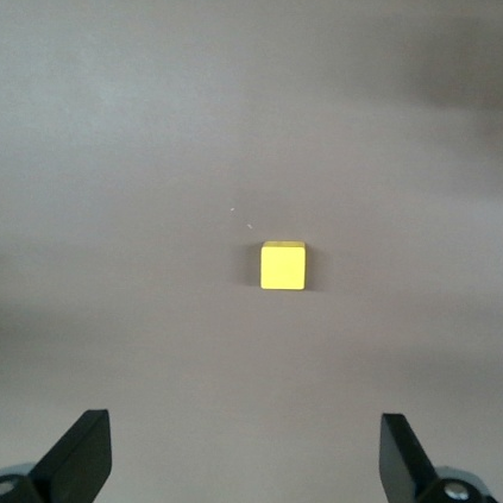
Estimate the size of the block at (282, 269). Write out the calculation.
True span ≈ 5.5 cm
Endpoints: (282, 289), (284, 241)
Span in pixels = √((284 - 282)² + (289 - 241)²) = 48 px
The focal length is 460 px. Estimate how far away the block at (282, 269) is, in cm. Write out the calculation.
Distance from the camera = focal length × true span / span in pixels = 460 × 5.5 / 48 = 52.7 cm
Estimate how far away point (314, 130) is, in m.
0.550
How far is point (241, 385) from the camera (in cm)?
61.2
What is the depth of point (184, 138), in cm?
56.0
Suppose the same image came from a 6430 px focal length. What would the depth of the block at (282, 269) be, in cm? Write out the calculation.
Distance from the camera = focal length × true span / span in pixels = 6430 × 5.5 / 48 = 736.8 cm
